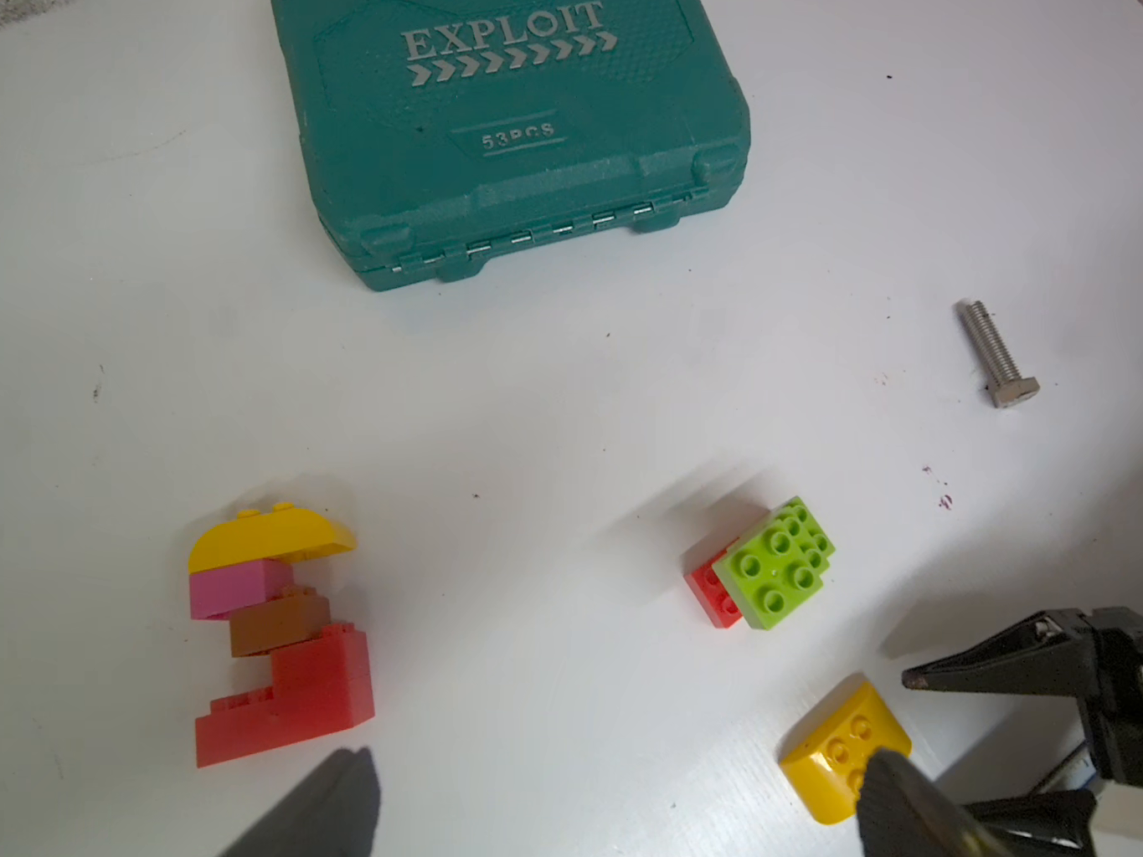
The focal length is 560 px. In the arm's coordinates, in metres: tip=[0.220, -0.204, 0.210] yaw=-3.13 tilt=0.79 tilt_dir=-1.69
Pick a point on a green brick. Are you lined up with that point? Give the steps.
Green brick: at (774, 566)
Spot straight below the gripper: (569, 699)
Error right in the image: about 0.086 m
Error up in the image: about 0.055 m
Image right, in the arm's axes = (cos(yaw), sin(yaw)) = (cos(-3.13), sin(-3.13)) = (-1.000, -0.012)
Image up, in the arm's axes = (-sin(yaw), cos(yaw)) = (0.012, -1.000)
Move = error right * image right + error up * image up = 0.086 * (-1.000, -0.012) + 0.055 * (0.012, -1.000) = (-0.085, -0.056) m
Target = tip + move = (0.220, -0.204) + (-0.085, -0.056) = (0.135, -0.260) m
Length of the move = sqrt((-0.085)^2 + (-0.056)^2) = 0.102 m
Lined up (within 0.02 m)? 0.102 >= 0.02, so no
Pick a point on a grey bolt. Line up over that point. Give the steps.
Grey bolt: at (1014, 388)
Spot straight below the gripper: (569, 699)
Error right in the image: about 0.257 m
Error up in the image: about 0.160 m
Image right, in the arm's axes = (cos(yaw), sin(yaw)) = (cos(-3.13), sin(-3.13)) = (-1.000, -0.012)
Image up, in the arm's axes = (-sin(yaw), cos(yaw)) = (0.012, -1.000)
Move = error right * image right + error up * image up = 0.257 * (-1.000, -0.012) + 0.160 * (0.012, -1.000) = (-0.255, -0.163) m
Target = tip + move = (0.220, -0.204) + (-0.255, -0.163) = (-0.035, -0.367) m
Length of the move = sqrt((-0.255)^2 + (-0.163)^2) = 0.303 m
Lined up before moving (within 0.02 m)? 0.303 >= 0.02, so no
